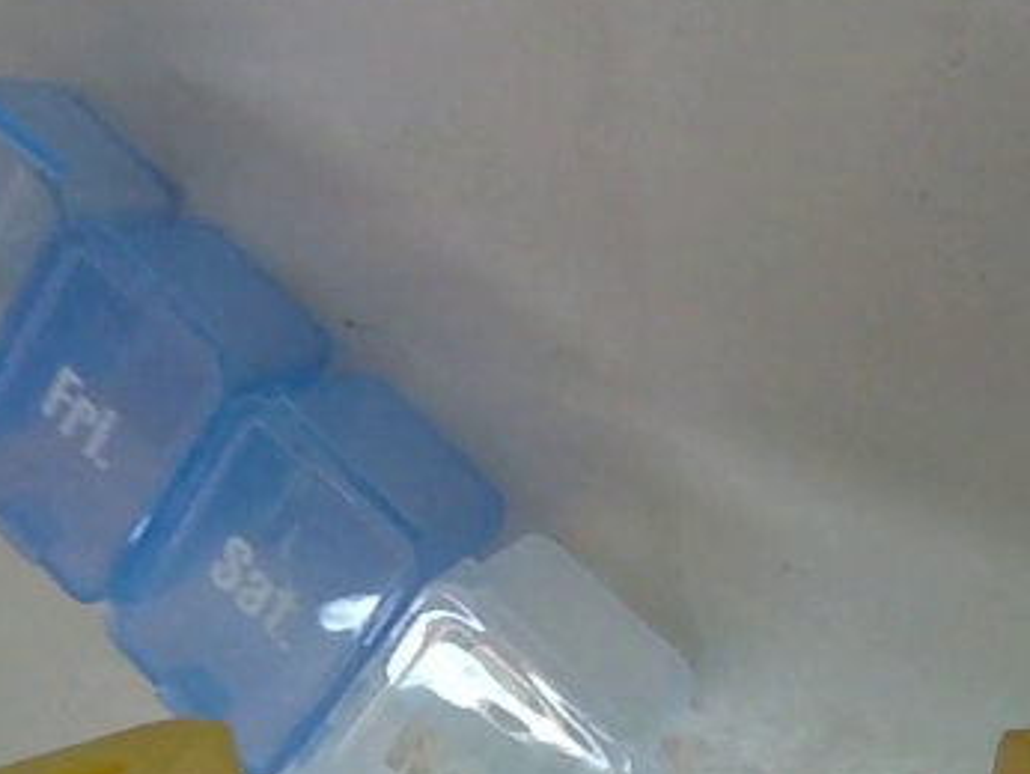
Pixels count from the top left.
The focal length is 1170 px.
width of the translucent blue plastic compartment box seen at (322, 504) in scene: 2.8 cm.
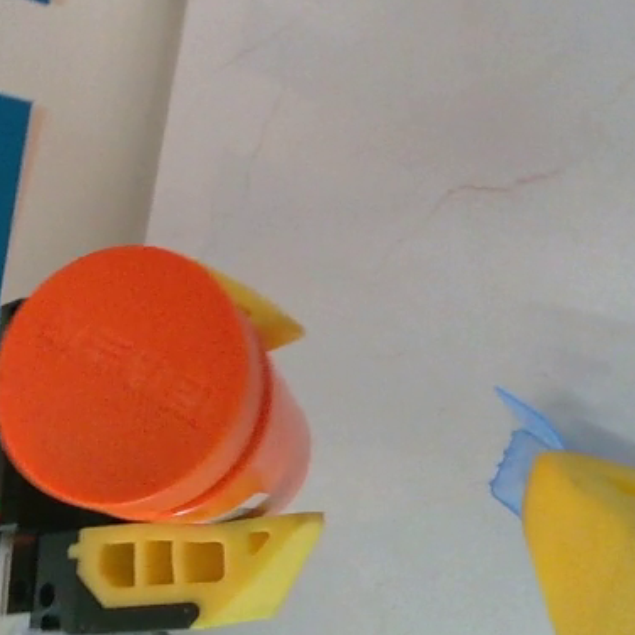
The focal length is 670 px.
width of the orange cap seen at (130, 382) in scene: 5.1 cm.
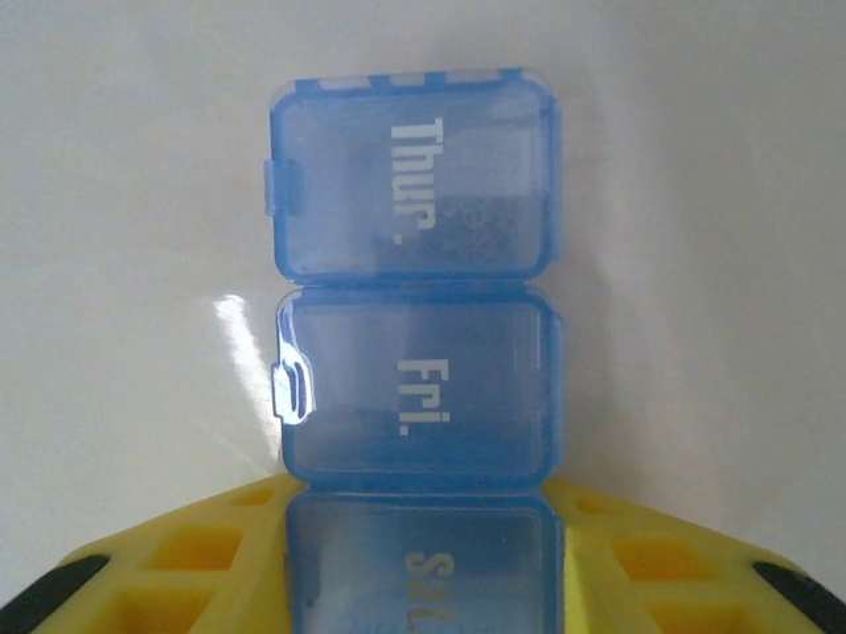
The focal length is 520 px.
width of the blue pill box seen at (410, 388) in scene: 2.7 cm.
